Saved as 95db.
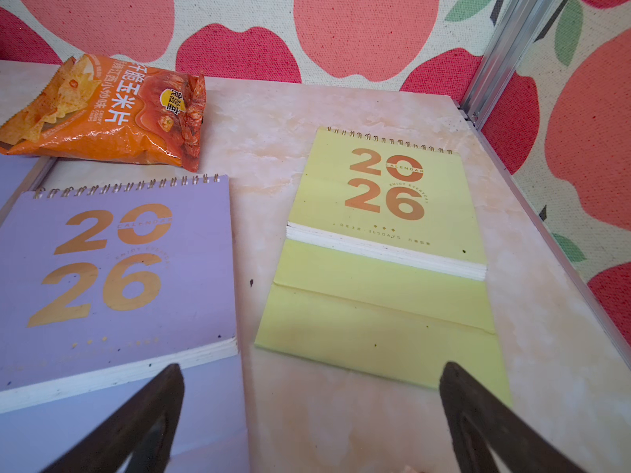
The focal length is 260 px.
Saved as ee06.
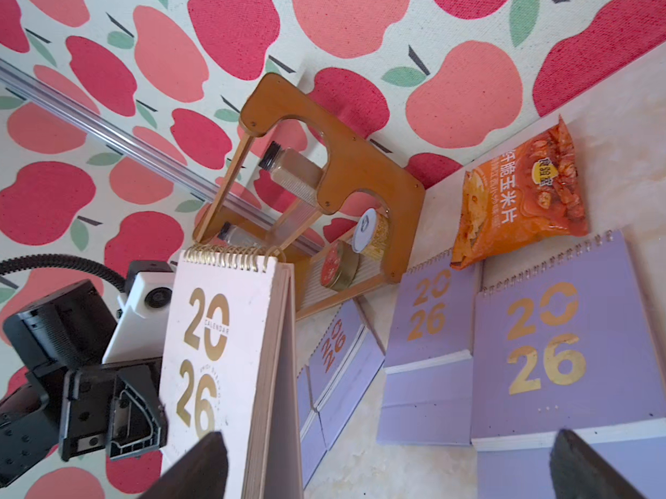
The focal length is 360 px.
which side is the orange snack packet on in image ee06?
Right
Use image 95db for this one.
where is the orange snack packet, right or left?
Left
